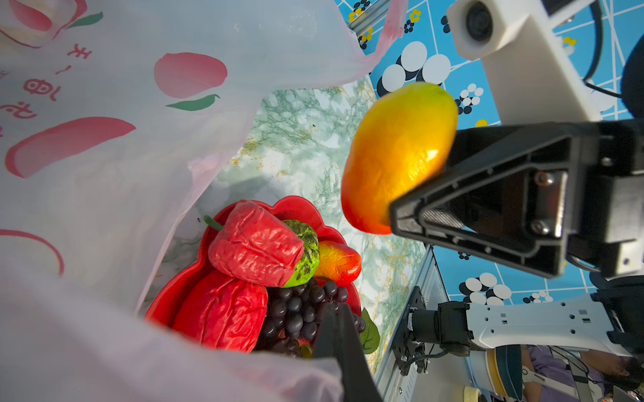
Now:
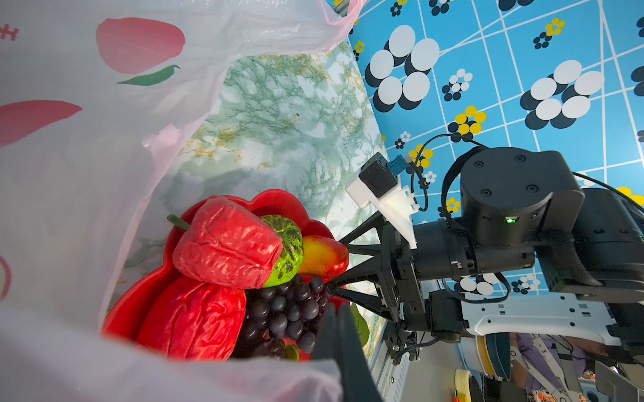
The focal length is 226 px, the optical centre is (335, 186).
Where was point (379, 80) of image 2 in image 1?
[391, 93]
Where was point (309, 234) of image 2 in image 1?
[324, 239]
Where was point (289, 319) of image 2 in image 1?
[305, 320]
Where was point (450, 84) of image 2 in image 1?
[461, 98]
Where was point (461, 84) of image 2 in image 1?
[471, 99]
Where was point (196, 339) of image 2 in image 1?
[226, 330]
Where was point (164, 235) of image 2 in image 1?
[195, 235]
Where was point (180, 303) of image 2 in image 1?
[213, 296]
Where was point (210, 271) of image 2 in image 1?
[241, 268]
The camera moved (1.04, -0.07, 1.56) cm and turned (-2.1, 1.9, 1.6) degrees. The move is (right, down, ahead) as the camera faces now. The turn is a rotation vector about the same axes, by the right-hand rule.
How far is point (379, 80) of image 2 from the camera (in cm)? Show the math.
Same point in image 1: (391, 93)
Lens distortion: small, but non-square pixels can throw off triangulation
Depth ≈ 72.1 cm
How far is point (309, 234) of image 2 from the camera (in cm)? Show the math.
Same point in image 1: (324, 239)
Lens distortion: small
Without the rotation = (324, 239) rotated by (2.1, -1.9, -1.6) degrees = (318, 231)
Shift in x = 318 − 309 = 9 px, too small to triangulate
Depth ≈ 30.3 cm
